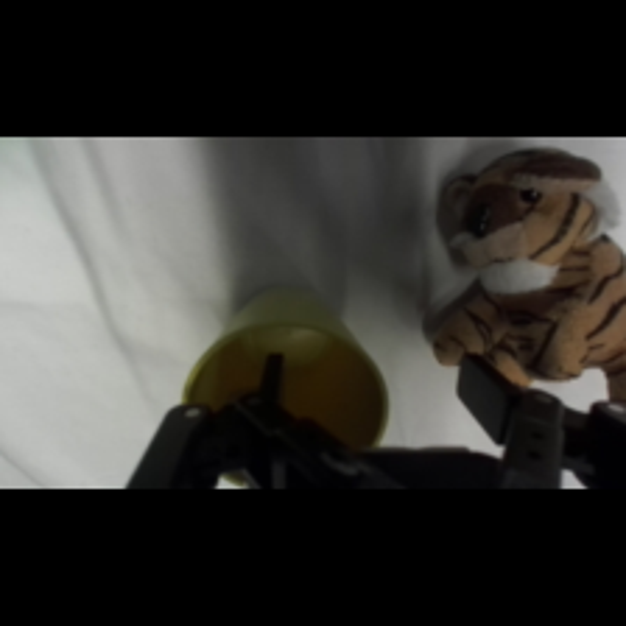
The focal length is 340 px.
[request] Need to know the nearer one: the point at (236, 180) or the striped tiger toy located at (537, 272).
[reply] striped tiger toy located at (537, 272)
